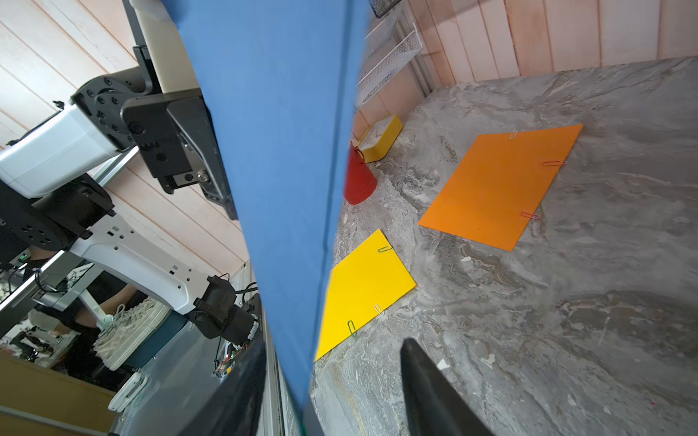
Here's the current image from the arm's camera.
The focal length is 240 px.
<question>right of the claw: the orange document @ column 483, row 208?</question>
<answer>yes</answer>
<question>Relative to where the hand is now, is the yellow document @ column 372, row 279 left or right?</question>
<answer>The answer is right.</answer>
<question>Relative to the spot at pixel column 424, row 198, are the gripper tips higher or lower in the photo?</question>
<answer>The gripper tips are lower in the photo.</answer>
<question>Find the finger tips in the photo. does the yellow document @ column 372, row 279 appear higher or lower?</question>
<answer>The yellow document @ column 372, row 279 is higher in the photo.</answer>
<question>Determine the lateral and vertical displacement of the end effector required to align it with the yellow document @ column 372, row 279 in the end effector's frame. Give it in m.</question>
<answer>It's 0.061 m right and 0.193 m down.</answer>
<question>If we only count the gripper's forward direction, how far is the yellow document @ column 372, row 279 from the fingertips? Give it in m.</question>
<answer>0.269 m or so.</answer>
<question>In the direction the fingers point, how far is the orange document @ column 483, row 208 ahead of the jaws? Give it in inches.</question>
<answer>About 10.7 in, forward only.</answer>
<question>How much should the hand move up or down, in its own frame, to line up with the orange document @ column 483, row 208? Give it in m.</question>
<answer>You'd move 0.067 m down.</answer>
